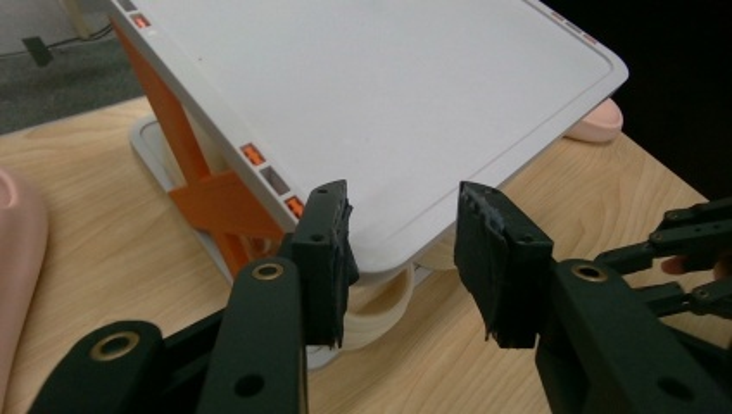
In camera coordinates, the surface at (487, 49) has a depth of 21.2 cm.
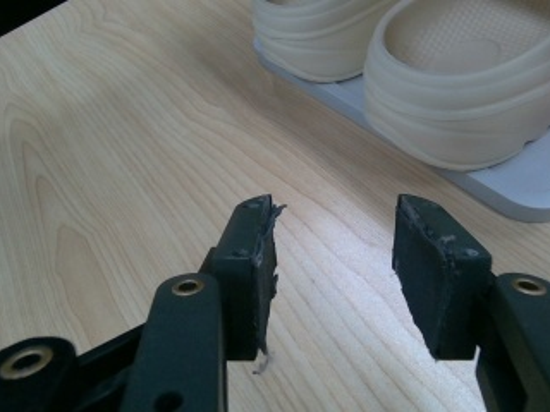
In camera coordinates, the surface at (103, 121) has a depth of 30.0 cm.
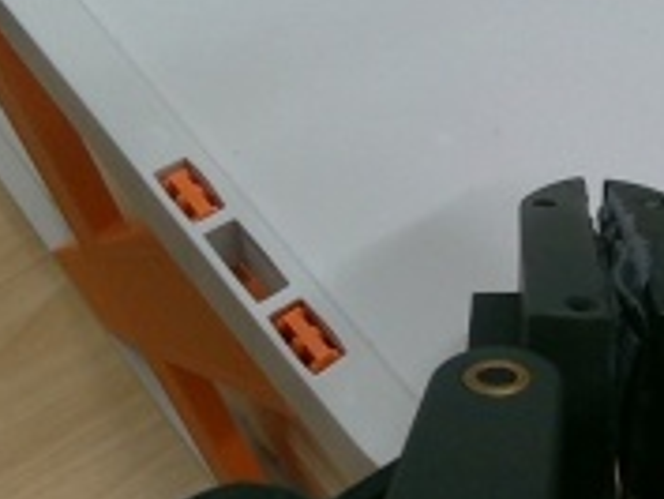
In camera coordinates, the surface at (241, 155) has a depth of 12.2 cm.
